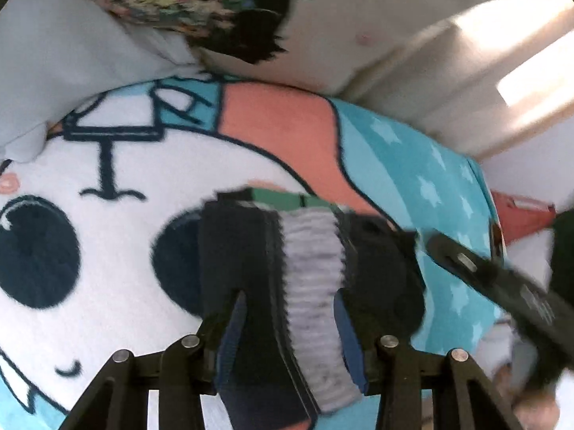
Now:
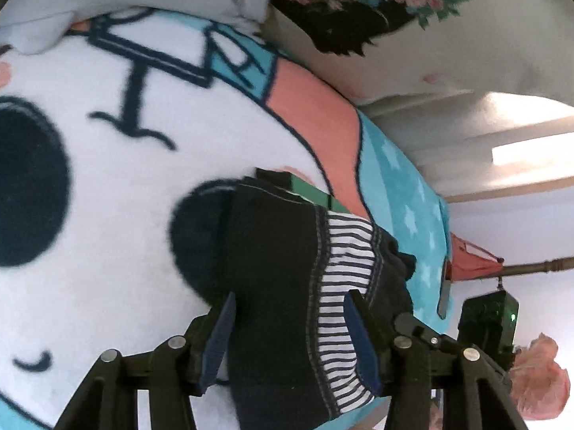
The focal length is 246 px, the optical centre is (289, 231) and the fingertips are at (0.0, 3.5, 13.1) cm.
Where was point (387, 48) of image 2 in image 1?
[298, 33]
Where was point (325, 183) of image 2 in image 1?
[298, 183]
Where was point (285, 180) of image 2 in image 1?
[244, 195]
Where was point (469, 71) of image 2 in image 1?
[394, 13]
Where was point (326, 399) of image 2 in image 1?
[303, 398]
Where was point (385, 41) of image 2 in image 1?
[289, 29]
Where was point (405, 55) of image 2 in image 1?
[319, 30]
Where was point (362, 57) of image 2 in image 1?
[287, 52]
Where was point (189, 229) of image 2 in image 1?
[168, 258]
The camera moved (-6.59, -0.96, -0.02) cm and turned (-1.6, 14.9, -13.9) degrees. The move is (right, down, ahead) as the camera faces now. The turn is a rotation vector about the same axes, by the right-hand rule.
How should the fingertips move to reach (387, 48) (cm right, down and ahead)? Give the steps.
Same point in image 1: (298, 33)
Lens distortion: too large to triangulate
Depth by eye ~ 13.4 cm
Right of the camera ~ 7.3 cm
Down from the camera ~ -13.6 cm
Offset = (right, down, depth) - fingertips = (7.3, -13.6, 13.4) - (0.0, 3.5, 13.1) = (7.3, -17.1, 0.3) cm
Between the fingers? no
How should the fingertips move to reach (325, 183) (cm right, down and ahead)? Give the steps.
Same point in image 1: (298, 183)
Lens distortion: small
With the camera's turn undone = (298, 183) rotated by (1.6, -14.9, 13.9) degrees = (246, 171)
Disparity in x = 246 - 325 = -79 px
Pixels from centre = 246 - 289 = -43 px
Depth = (focal length * move right - pixels from centre * move ahead) / disparity = (246 * (-6.59) - (-43) * (-0.02)) / (-79) = (-1621.14 - 0.86) / (-79) = -1622 / (-79) = 20.5 cm
Right of the camera = (x - centre x) * depth / focal length = (325 - 289) * 20.5 / 246 = 3.0 cm
Down from the camera = (y - centre y) * depth / focal length = (183 - 231) * 20.5 / 246 = -4.0 cm
Offset = (right, down, depth) - fingertips = (3.0, -4.0, 20.5) - (0.0, 3.5, 13.1) = (3.0, -7.5, 7.4) cm
Between the fingers? no
